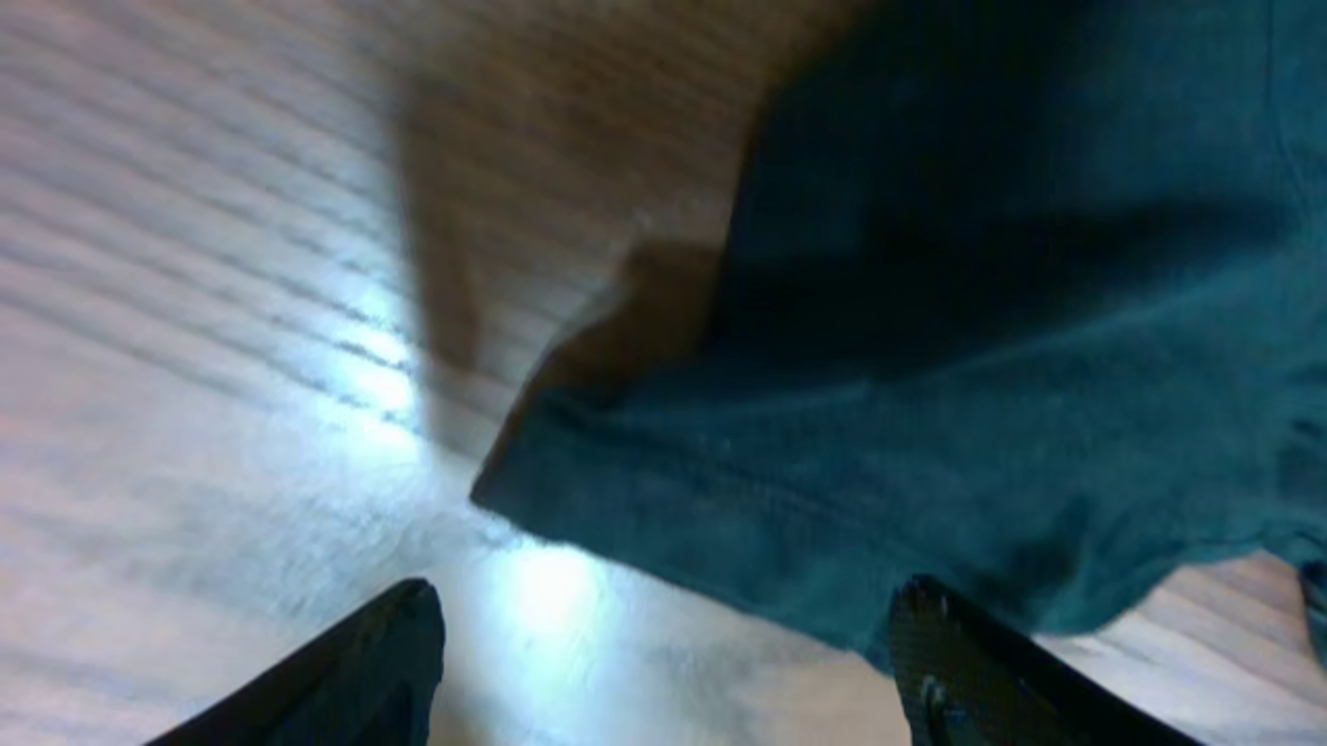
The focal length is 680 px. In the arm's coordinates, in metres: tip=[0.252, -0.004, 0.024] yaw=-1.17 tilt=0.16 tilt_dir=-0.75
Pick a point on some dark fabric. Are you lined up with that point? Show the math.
Dark fabric: pixel (992, 403)
Going straight down, the gripper lands at: (635, 475)
Gap right in the picture ≈ 0.069 m
Gap up in the picture ≈ 0.013 m
Picture right, in the arm's axes = (cos(yaw), sin(yaw)) = (cos(-1.17), sin(-1.17)) = (0.390, -0.921)
Picture up, in the arm's axes = (-sin(yaw), cos(yaw)) = (0.921, 0.390)
Move = gap right × picture right + gap up × picture up = 0.069 × (0.390, -0.921) + 0.013 × (0.921, 0.390) = (0.039, -0.058) m
Goal = tip + move = (0.252, -0.004) + (0.039, -0.058) = (0.291, -0.062) m
Length of the move = √(0.039² + (-0.058)²) = 0.070 m
Lined up (within 0.02 m)? 0.070 ≥ 0.02, so no
